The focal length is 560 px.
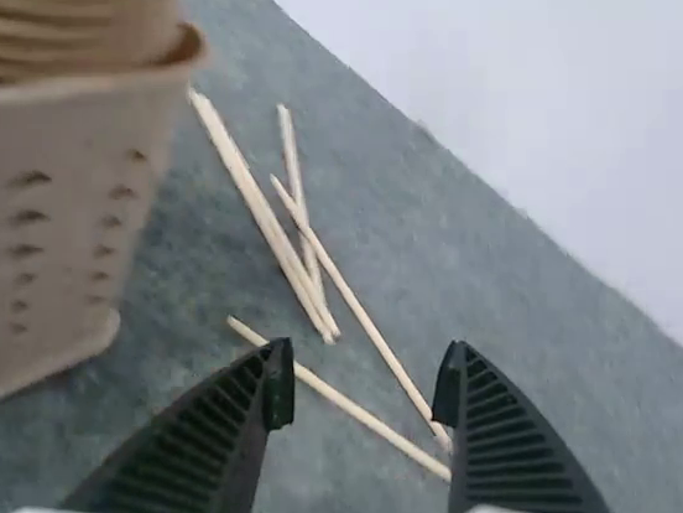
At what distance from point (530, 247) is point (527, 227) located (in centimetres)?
2.2

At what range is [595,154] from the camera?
1.591ft

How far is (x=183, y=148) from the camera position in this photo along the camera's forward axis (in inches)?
13.83

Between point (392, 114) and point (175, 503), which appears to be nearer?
point (175, 503)

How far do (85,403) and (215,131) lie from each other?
0.201 meters

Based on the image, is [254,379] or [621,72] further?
[621,72]

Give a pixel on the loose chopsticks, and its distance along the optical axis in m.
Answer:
[307,232], 0.355 m

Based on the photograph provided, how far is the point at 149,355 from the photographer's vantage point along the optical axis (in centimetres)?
26.1

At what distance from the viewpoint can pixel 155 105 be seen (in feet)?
0.495

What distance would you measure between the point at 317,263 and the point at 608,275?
322mm

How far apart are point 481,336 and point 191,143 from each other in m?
0.225

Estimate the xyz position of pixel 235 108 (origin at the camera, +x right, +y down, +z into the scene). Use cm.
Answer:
(-7.7, -10.8, 40.6)

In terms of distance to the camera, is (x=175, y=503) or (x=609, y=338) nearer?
(x=175, y=503)

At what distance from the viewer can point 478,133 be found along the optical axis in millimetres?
531

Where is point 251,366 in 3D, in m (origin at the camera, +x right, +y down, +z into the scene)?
(-0.019, 0.024, 0.121)

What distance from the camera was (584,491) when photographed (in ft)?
0.275

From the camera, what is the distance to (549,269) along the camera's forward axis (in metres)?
0.455

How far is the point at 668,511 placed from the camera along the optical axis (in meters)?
0.351
